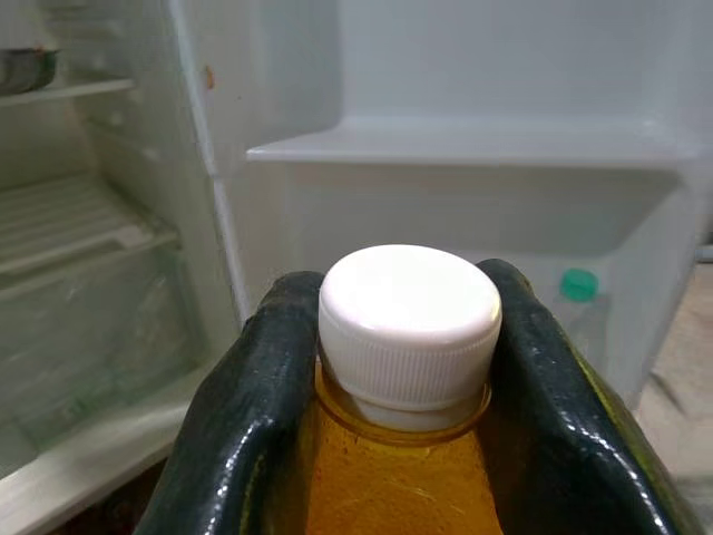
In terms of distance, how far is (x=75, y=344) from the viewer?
520mm

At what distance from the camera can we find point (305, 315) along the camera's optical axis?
74mm

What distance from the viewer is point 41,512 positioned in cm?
48.9

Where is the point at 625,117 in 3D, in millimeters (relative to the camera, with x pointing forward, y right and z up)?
(299, 181, 96)

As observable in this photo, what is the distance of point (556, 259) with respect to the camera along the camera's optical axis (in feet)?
1.143

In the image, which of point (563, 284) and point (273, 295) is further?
point (563, 284)

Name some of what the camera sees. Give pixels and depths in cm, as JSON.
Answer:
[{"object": "white cap", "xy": [409, 330], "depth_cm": 6.3}]

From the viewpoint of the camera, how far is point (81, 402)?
0.552 m

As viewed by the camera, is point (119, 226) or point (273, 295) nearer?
point (273, 295)

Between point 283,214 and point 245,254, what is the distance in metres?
0.045

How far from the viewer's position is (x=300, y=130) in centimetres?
34.4

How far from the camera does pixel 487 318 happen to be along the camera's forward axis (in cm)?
6.7

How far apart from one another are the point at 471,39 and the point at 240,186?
0.191 m

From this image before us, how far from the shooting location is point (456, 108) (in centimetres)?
32.5

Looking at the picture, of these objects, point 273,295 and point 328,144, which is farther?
point 328,144

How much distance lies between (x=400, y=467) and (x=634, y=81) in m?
0.321

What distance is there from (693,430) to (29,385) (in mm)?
1055

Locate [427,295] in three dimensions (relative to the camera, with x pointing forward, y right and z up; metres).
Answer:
(0.070, 0.011, -0.005)
